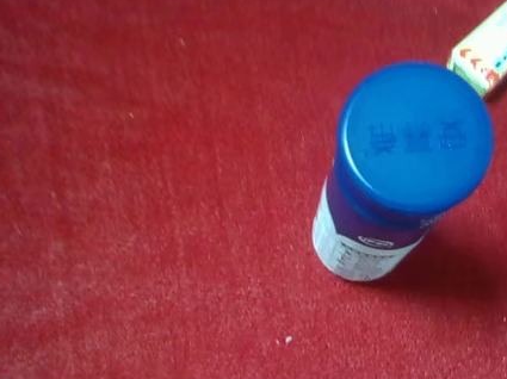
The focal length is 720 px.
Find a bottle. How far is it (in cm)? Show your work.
Location: (414, 136)
Opposite edges: (340, 118), (438, 216)
Size in pixels = sqrt((438 - 340)^2 + (216 - 118)^2) = 139 px
Actual size ≈ 4.4 cm
Distance = focal length * actual size / size in pixels = 720 * 4.4 / 139 = 22.8 cm
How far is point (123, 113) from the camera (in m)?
0.405
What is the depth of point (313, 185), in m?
0.406
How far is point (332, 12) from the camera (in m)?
0.422
